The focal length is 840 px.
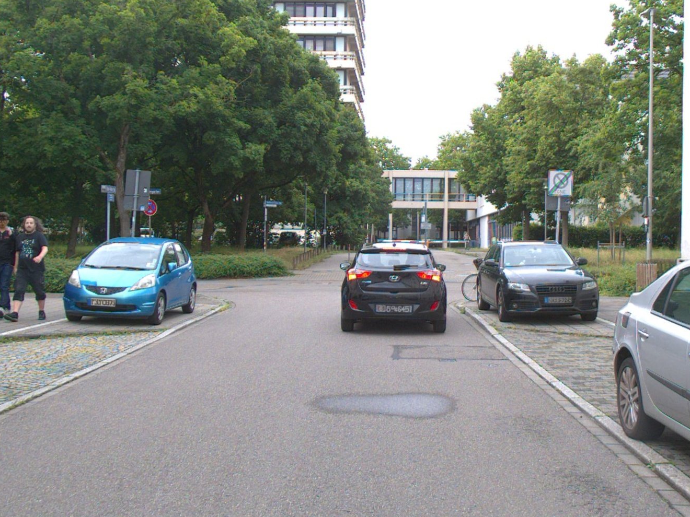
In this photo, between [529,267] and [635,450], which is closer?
[635,450]

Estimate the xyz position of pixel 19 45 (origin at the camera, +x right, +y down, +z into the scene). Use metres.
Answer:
(-12.07, -7.55, 32.02)

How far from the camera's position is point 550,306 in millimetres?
14736

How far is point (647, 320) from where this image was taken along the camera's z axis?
20.8ft

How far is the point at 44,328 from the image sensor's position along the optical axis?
14505mm

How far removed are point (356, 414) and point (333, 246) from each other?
54.0 meters

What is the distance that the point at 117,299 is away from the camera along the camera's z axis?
49.6ft

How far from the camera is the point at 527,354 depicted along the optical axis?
1135 cm

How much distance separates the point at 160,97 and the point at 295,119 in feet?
20.2

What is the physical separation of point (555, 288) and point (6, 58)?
28722mm

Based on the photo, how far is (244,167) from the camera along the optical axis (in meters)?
38.9

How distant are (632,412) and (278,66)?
34246mm

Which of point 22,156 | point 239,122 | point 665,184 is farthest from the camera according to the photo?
point 665,184

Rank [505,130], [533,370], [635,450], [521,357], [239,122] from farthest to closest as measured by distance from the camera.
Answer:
[505,130]
[239,122]
[521,357]
[533,370]
[635,450]

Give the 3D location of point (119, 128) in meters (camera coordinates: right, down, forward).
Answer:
(-9.23, -5.11, 35.15)

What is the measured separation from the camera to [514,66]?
59.0 meters

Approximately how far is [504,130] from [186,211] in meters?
22.7

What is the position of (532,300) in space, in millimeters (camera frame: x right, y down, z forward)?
(3284, 692, 14639)

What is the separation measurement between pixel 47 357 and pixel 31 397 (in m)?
2.82

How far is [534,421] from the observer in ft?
23.5

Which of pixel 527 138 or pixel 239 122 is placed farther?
pixel 527 138

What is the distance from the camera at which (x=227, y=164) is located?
36626mm

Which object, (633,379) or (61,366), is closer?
(633,379)
